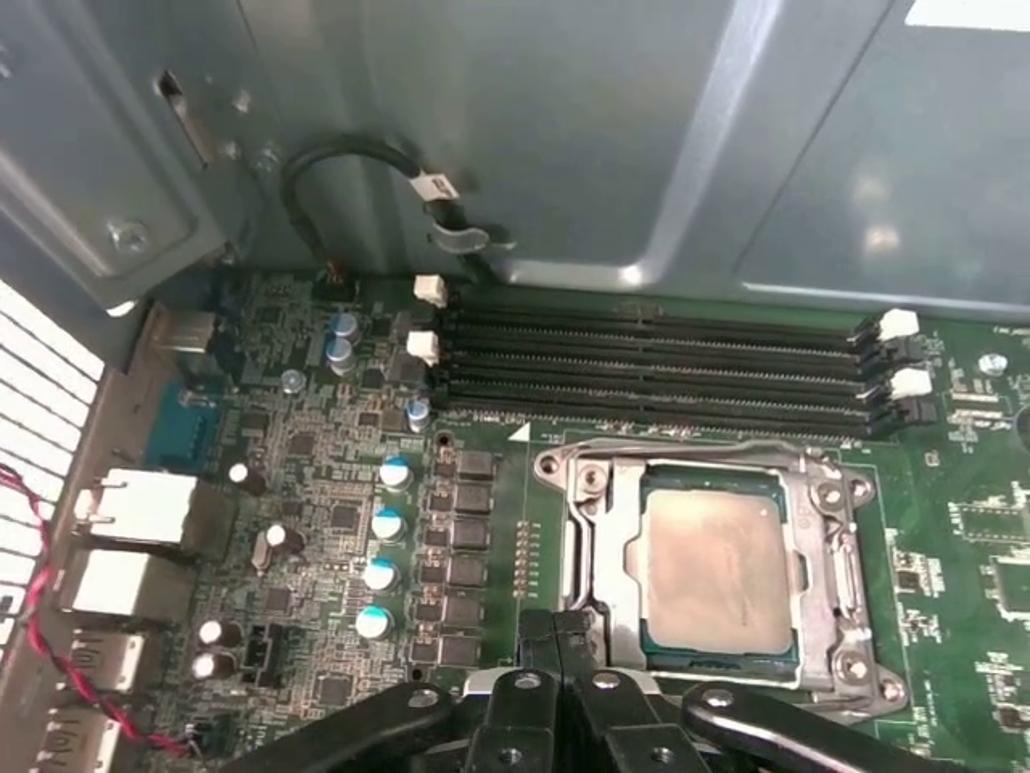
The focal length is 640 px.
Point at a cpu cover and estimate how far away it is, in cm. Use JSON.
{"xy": [837, 556], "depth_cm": 17.9}
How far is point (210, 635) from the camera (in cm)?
16.0
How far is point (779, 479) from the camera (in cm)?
18.8
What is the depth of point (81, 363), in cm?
15.2
